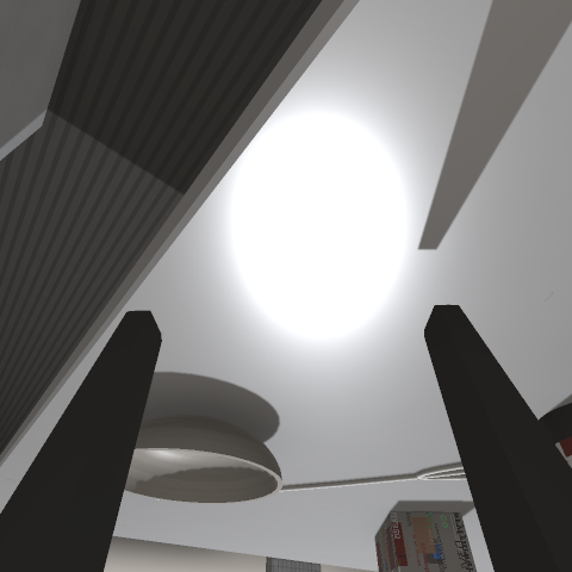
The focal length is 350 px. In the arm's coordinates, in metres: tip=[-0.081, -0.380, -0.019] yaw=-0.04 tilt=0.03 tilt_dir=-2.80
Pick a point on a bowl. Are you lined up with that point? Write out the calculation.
Bowl: pixel (200, 468)
Spot straight below the gripper: (292, 269)
Offset right in the picture ≈ -0.067 m
Offset up in the picture ≈ -0.184 m
Picture right, in the arm's axes = (cos(yaw), sin(yaw)) = (cos(-0.04), sin(-0.04)) = (0.999, -0.040)
Picture up, in the arm's axes = (-sin(yaw), cos(yaw)) = (0.040, 0.999)
Move = offset right × picture right + offset up × picture up = -0.067 × (0.999, -0.040) + (-0.184) × (0.040, 0.999) = (-0.074, -0.181) m
New position = tip + move = (-0.081, -0.380) + (-0.074, -0.181) = (-0.155, -0.561) m
Length of the move = √((-0.074)² + (-0.181)²) = 0.196 m
Lined up (within 0.02 m)? 0.196 ≥ 0.02, so no
